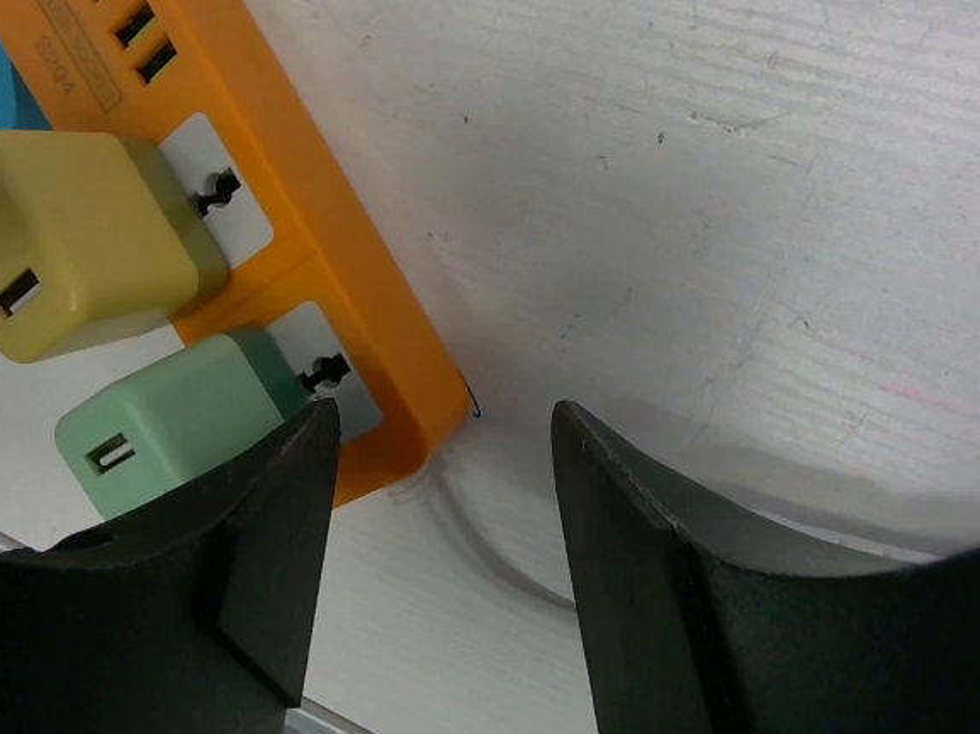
Operator: State the lateral offset of the yellow plug at x=80, y=245 with respect to the gripper tips. Report lengths in cm. Use signs: + is right.
Robot: -6.6
Operator: If the hand keeps moving straight where it points, how far until the fingertips are level with the orange socket strip? Report lengths in cm.
Robot: 6.1
Operator: Do we move right or left to line up with the green plug at x=177, y=418?
Robot: left
Operator: How far must I translate sideways so my jaws align with the orange socket strip? Report lengths in cm. Use signs: + is right.
Robot: -5.5
